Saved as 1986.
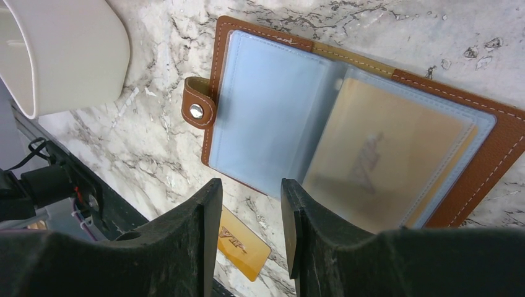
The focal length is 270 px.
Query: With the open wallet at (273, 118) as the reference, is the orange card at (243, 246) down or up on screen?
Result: down
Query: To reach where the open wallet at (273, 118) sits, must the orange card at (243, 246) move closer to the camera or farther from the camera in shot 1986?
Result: closer
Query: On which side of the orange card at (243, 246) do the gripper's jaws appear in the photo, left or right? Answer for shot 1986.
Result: right
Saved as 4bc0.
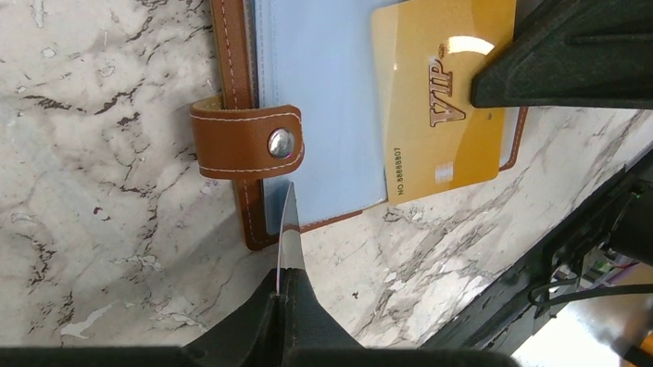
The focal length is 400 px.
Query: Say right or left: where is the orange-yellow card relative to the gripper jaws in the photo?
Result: right
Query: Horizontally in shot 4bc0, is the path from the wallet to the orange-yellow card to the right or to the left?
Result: right
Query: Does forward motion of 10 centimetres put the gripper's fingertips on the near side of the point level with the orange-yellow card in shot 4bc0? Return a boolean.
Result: False
